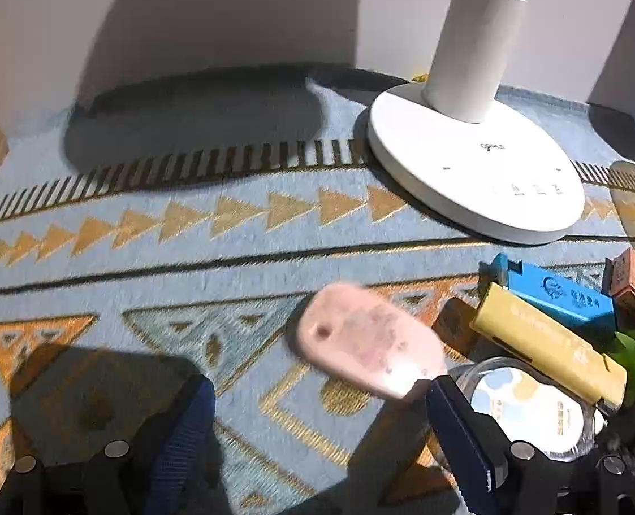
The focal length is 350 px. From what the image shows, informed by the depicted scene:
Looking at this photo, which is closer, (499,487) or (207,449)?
(499,487)

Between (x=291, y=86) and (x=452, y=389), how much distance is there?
9.41 inches

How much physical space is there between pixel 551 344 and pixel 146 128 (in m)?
0.266

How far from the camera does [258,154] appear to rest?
0.197m

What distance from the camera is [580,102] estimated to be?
27.6 cm

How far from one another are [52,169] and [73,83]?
0.085 metres

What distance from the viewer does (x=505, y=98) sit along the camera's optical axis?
27.0cm

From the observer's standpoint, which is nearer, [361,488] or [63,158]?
[361,488]

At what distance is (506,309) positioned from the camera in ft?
0.387

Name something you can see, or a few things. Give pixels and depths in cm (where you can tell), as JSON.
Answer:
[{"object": "blue bar", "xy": [557, 295], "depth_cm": 13.7}, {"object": "blue patterned cloth", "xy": [221, 272], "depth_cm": 14.8}, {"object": "yellow bar", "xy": [549, 345], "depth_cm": 10.8}, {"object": "round clear-rimmed disc", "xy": [532, 408]}]

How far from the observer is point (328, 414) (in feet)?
0.378

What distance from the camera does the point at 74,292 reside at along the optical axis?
0.449 feet

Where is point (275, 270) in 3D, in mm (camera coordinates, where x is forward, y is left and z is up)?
(151, 18, -6)

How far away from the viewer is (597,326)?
0.129m

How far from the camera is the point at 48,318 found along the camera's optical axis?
12.7 centimetres

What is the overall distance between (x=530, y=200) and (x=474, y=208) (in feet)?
0.146

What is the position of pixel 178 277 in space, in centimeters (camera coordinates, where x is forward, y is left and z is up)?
(14.6, 6.1, -0.8)

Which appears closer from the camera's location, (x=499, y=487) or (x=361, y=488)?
(x=499, y=487)
